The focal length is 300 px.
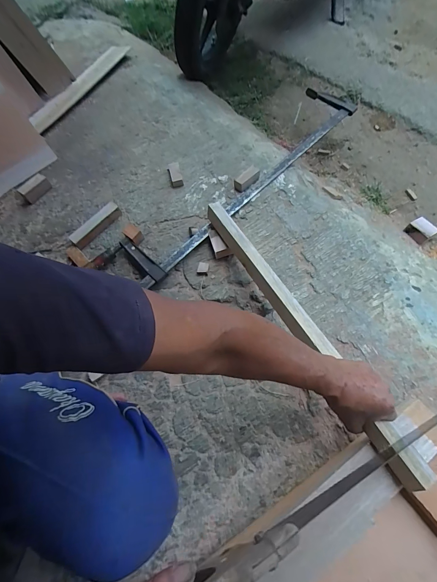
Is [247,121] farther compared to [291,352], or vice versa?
[247,121]

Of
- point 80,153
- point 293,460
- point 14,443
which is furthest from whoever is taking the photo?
point 80,153

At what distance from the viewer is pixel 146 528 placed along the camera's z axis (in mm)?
252

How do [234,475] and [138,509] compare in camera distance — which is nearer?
[138,509]

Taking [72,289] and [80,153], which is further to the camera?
[80,153]

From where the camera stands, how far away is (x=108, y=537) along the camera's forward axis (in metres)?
0.242

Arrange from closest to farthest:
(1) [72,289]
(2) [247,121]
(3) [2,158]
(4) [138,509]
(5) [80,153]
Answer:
(1) [72,289] → (4) [138,509] → (3) [2,158] → (5) [80,153] → (2) [247,121]

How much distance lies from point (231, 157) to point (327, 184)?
11.76 inches

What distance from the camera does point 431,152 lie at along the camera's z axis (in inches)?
37.06

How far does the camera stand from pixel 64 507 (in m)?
0.263

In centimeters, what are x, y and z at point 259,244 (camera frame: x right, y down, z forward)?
(10.3, -11.6, 74.6)

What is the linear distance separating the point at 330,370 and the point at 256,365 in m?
0.133

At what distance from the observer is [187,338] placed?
0.279 m

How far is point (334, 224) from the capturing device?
0.745 m

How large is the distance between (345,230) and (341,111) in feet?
1.420

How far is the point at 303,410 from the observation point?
0.582 meters

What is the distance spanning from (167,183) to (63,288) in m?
0.706

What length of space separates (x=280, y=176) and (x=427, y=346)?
54.8 centimetres

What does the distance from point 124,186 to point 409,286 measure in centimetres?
77.9

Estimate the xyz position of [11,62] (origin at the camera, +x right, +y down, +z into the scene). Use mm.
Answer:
(-655, -722, 938)

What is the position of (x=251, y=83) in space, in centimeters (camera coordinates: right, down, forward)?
(13.1, -82.8, 118.4)

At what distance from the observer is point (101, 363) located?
0.238 m

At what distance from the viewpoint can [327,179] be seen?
926 mm
